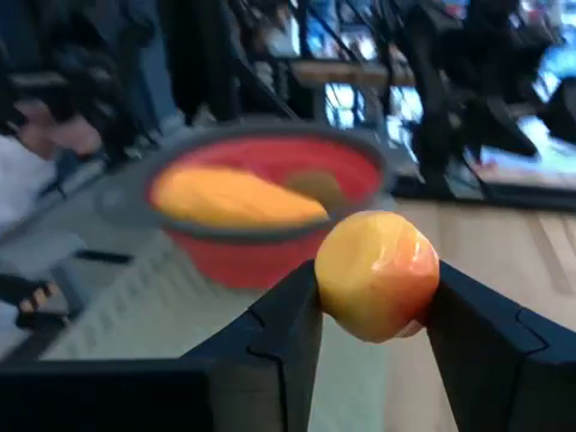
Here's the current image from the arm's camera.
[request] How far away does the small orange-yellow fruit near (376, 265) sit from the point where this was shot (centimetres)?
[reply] 8.9 centimetres
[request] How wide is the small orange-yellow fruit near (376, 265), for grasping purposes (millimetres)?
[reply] 30 millimetres
